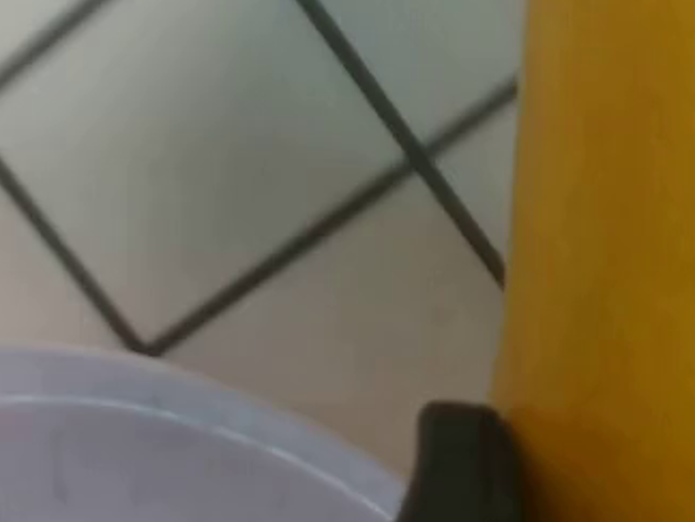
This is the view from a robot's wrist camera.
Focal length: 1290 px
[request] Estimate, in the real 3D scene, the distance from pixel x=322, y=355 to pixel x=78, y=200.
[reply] Around 39 mm
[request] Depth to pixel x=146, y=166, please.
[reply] Around 172 mm
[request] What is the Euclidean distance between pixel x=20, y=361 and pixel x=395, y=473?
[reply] Around 55 mm
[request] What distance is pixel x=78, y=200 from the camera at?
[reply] Around 176 mm
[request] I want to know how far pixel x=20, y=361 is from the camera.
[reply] Around 182 mm
